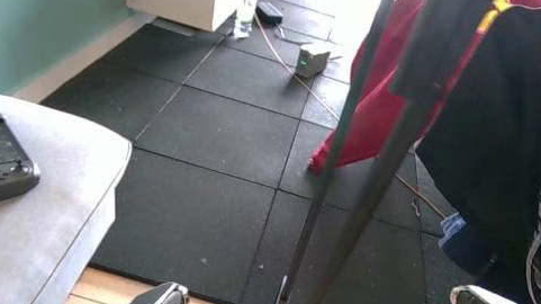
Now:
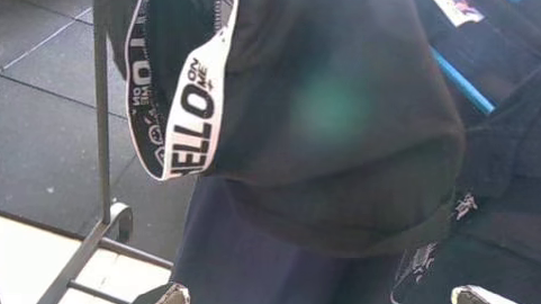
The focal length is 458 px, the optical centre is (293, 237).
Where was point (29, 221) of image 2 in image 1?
[194, 293]
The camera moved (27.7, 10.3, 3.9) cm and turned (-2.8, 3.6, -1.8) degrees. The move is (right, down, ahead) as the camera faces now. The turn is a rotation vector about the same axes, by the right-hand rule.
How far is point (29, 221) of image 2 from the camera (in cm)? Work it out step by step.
Match in image 1: (194, 293)
Lens distortion: small
Corrected for the turn = (194, 293) rotated by (2.8, -3.6, 1.8) degrees = (163, 267)
Parallax in x = 163 - 29 = 134 px
Pixels from centre = 163 - 293 = -130 px
Depth = (focal length * move right - pixels from centre * move ahead) / parallax = (458 * 27.7 - (-130) * 3.9) / 134 = (12686.6 - (-507)) / 134 = 13193.6 / 134 = 98.5 cm
